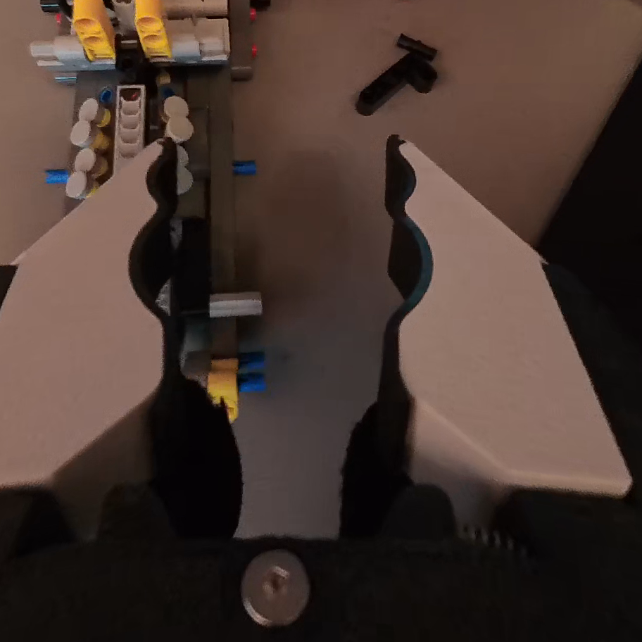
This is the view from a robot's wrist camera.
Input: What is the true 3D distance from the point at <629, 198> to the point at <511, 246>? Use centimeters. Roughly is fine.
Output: 12cm
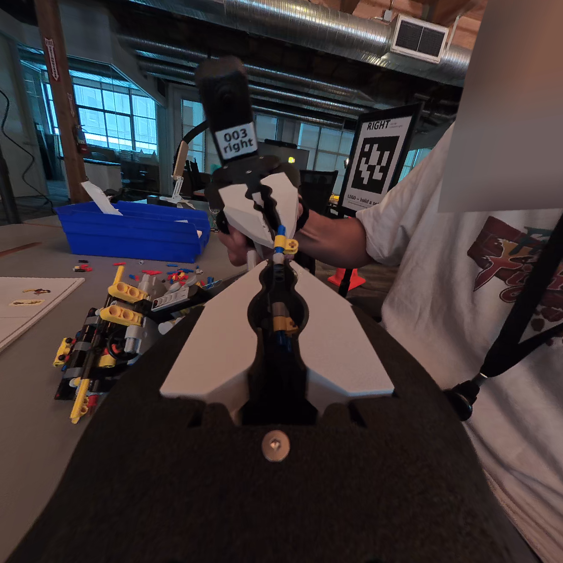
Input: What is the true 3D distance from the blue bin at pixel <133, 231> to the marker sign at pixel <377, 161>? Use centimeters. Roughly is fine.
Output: 70cm
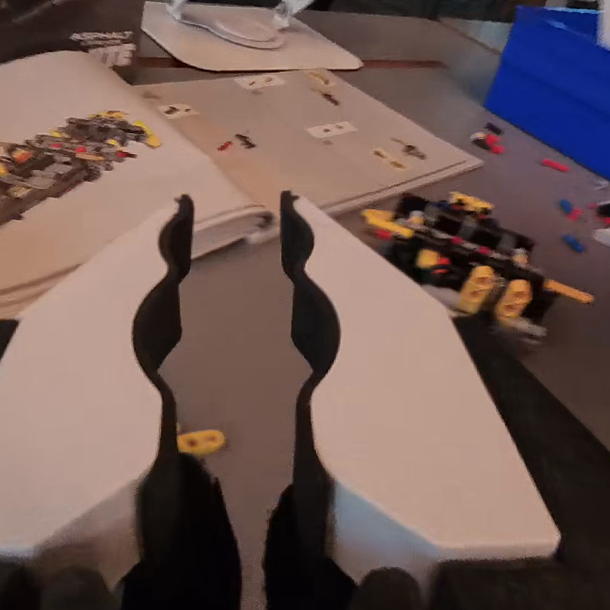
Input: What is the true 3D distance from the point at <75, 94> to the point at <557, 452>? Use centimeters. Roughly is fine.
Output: 37cm
